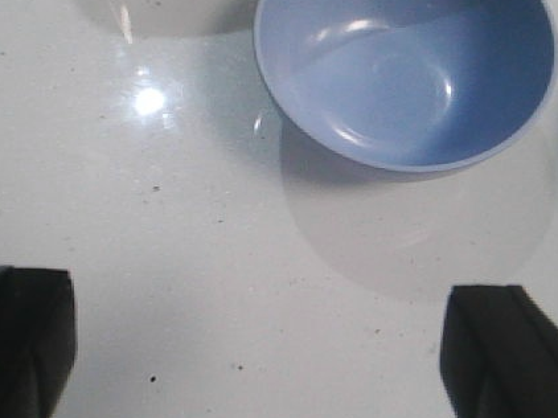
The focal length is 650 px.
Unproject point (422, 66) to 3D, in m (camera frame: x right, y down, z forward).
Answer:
(0.075, -0.074, 0.335)

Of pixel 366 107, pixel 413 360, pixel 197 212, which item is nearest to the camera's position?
pixel 413 360

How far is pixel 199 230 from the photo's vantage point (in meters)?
0.306

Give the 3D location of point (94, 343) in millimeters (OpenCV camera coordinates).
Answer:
(-81, 59, 288)

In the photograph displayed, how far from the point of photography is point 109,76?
1.094 feet

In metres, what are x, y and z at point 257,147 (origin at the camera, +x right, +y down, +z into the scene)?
(-0.011, -0.031, 0.322)

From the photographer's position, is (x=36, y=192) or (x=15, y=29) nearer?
(x=36, y=192)

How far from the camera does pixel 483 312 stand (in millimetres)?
100

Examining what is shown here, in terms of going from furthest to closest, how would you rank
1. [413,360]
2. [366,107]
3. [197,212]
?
[366,107] → [197,212] → [413,360]

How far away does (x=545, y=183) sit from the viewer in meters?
0.318

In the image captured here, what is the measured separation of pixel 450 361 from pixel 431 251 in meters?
0.204

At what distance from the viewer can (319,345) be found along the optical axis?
0.950 ft

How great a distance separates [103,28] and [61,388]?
0.278 meters

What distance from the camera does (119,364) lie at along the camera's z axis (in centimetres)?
28.5

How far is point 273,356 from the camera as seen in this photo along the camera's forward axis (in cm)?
28.8

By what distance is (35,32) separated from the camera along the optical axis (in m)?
0.342

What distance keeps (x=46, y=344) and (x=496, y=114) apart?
24.9 centimetres

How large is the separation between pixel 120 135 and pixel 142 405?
0.421 ft

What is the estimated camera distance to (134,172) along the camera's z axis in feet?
1.035

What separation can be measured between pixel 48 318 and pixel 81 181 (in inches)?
9.00

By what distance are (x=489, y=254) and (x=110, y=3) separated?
0.237 metres

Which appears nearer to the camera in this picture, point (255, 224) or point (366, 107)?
point (255, 224)

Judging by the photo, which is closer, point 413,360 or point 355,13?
point 413,360
